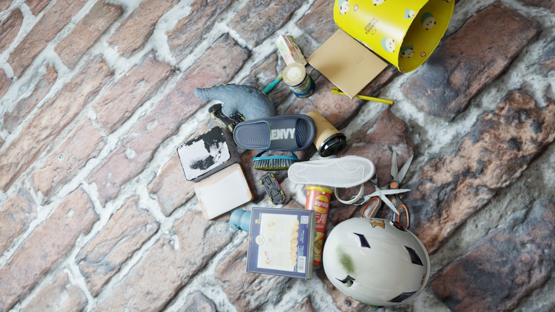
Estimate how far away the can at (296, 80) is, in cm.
121.7
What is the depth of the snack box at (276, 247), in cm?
108.5
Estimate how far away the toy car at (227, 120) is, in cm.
131.0
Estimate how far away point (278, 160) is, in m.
1.188
